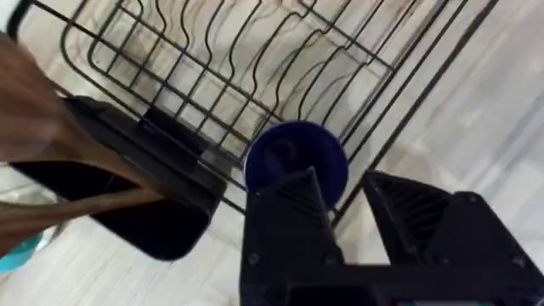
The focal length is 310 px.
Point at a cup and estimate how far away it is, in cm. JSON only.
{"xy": [292, 153], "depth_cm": 26.0}
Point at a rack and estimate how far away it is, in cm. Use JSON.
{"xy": [212, 59], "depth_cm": 33.6}
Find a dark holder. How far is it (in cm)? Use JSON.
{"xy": [174, 229], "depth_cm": 25.5}
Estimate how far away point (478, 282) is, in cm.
10.5
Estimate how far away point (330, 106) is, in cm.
34.2
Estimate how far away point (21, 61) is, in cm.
15.9
